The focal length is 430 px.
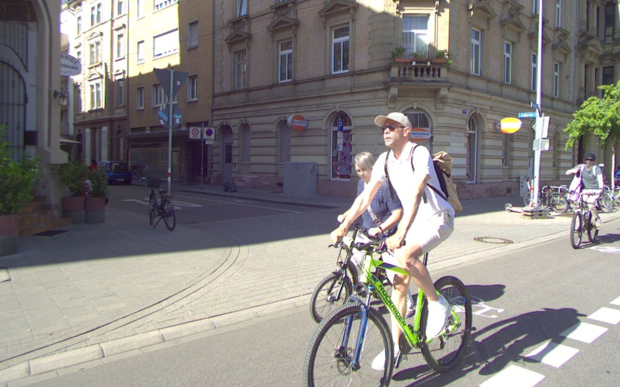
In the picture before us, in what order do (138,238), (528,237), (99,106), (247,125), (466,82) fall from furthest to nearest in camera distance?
(99,106)
(247,125)
(466,82)
(528,237)
(138,238)

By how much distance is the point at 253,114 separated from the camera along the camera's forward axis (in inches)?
883

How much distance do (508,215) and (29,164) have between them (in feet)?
41.0

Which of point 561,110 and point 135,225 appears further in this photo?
point 561,110

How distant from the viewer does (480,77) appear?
1834 cm

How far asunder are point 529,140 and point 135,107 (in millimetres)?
26120

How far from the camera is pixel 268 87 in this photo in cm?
2168

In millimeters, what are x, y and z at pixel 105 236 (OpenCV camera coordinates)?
(-4025, 807, 8475)

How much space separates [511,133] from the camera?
20.9m

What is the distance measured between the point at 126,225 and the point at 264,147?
12.5m

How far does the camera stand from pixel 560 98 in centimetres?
2376

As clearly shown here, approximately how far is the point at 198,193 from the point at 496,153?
14187 mm

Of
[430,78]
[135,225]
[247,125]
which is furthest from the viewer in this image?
[247,125]

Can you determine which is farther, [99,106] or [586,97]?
[99,106]

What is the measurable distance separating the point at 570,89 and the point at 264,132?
18.2 metres

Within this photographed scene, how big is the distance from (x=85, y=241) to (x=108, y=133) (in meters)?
29.0

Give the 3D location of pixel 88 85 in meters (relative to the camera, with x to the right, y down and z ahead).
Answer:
(-18.88, -8.89, 36.03)

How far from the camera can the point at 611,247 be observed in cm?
822

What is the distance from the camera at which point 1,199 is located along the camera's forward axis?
22.1 ft

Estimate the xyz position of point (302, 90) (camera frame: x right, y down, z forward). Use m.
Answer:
(-0.35, -4.72, 20.01)

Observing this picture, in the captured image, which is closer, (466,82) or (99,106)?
(466,82)

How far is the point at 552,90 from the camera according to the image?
23.0m

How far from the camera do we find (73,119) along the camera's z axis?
3931 centimetres
